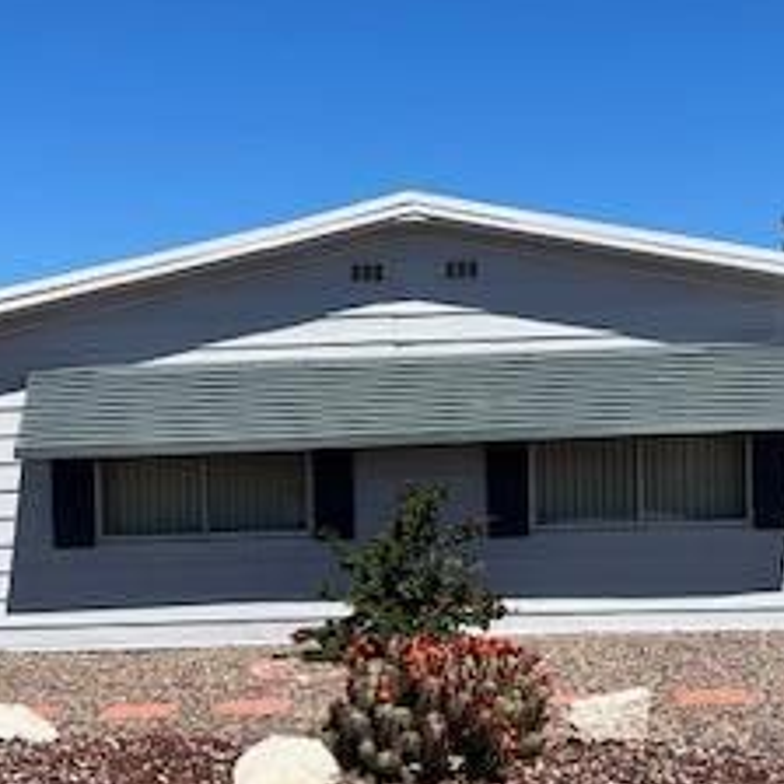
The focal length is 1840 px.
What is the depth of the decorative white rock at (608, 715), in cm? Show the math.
Endpoints: (564, 720), (652, 708)
Real size ~ 41.2 cm
Size in pixels = sqrt((652 - 564)**2 + (720 - 708)**2) = 89 px
Depth = focal length * real size / size in pixels = 1840 * 41.2 / 89 = 851.8 cm
